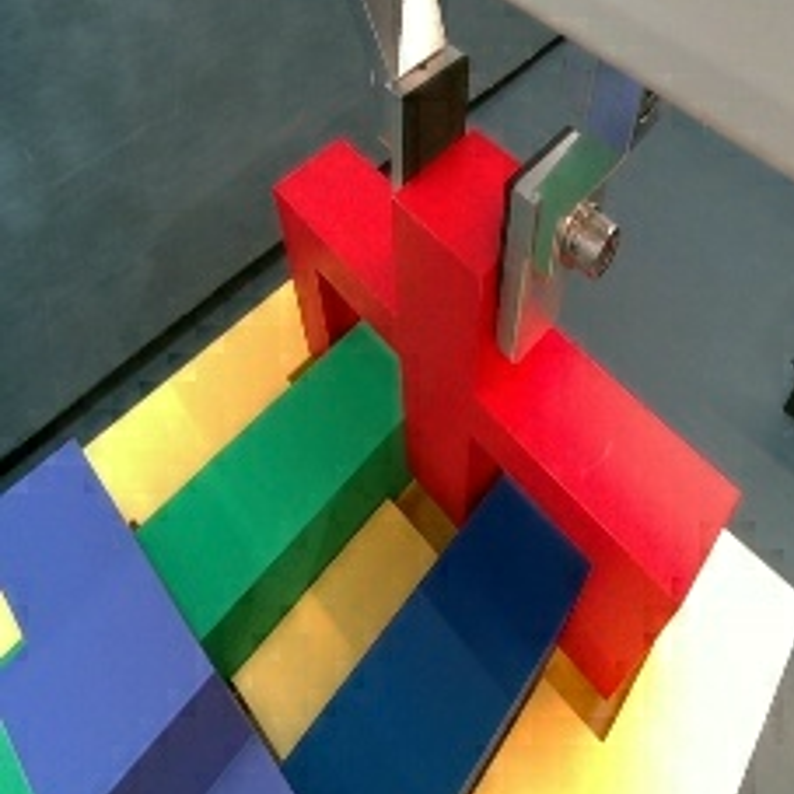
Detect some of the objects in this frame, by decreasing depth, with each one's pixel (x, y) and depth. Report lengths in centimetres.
1. yellow board: [162, 442]; 21.6 cm
2. yellow board: [327, 631]; 18.2 cm
3. green block: [243, 540]; 16.7 cm
4. green block: [589, 159]; 10.7 cm

